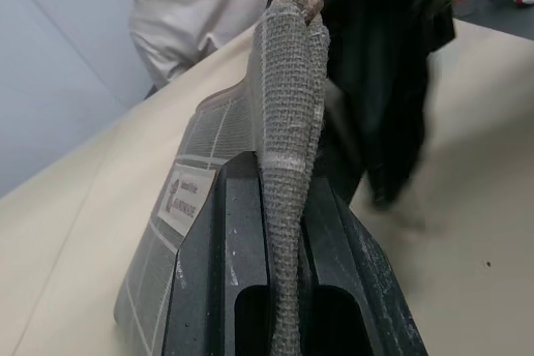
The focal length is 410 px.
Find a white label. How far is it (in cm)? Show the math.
Location: (188, 187)
Endpoints: (173, 227), (196, 168)
Apparent span = √((196 − 173)² + (227 − 168)²) = 63 px
True span ≈ 2.5 cm
Depth = focal length × true span / apparent span = 410 × 2.5 / 63 = 16.3 cm
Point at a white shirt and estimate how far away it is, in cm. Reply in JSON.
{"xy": [166, 35], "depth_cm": 91.2}
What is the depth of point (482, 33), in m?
0.256
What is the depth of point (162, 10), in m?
0.896
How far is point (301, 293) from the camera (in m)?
0.063
